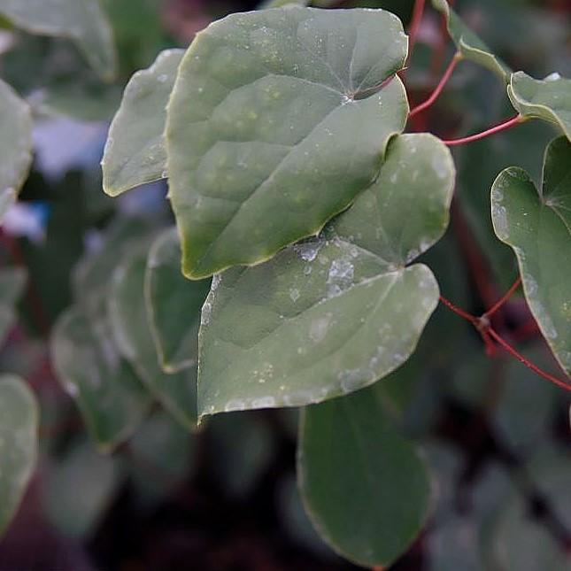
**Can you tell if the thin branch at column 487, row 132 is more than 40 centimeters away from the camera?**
No

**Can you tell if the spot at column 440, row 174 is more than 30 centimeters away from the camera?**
No

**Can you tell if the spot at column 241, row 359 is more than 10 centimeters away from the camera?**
Yes

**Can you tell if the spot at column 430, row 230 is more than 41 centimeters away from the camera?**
No

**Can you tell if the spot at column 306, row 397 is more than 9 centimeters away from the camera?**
Yes

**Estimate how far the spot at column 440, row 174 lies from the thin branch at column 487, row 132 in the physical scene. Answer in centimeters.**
2

